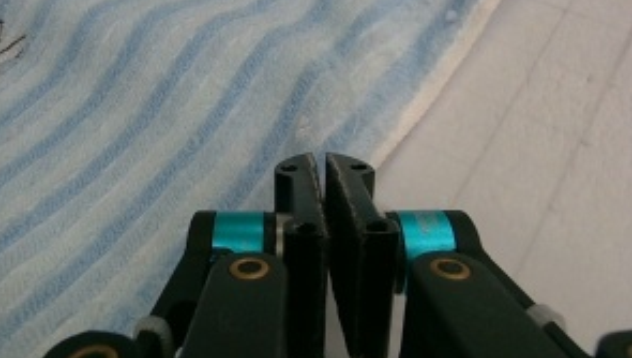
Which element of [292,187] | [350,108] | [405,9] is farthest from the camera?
[405,9]

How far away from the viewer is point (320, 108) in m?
0.14

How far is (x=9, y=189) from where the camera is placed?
4.91 inches

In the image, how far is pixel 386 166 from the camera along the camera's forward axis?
0.13 meters

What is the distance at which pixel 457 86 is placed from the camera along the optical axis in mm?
142

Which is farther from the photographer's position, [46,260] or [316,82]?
[316,82]

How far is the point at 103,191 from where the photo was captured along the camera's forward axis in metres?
0.13

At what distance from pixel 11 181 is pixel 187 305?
9.1 cm

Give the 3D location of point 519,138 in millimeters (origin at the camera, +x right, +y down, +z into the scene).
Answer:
(55, -11, 133)

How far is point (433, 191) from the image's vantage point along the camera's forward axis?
125mm

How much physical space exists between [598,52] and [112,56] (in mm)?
153

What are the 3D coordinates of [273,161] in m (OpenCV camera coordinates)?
(-0.012, -0.005, 0.130)

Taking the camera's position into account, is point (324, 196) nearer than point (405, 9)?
Yes

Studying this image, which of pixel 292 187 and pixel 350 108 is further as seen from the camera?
pixel 350 108

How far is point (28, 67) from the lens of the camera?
14.7cm

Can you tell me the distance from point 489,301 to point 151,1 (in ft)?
0.49

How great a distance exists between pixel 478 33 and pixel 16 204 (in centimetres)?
14.9

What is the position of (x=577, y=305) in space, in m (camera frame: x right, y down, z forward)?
(0.059, 0.029, 0.112)

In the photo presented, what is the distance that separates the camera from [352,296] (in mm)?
81

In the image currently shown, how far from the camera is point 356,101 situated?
138 mm

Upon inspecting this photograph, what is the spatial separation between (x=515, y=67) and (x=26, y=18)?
0.545ft

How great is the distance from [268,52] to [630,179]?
4.16 inches

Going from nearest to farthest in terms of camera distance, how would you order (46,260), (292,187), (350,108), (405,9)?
1. (292,187)
2. (46,260)
3. (350,108)
4. (405,9)
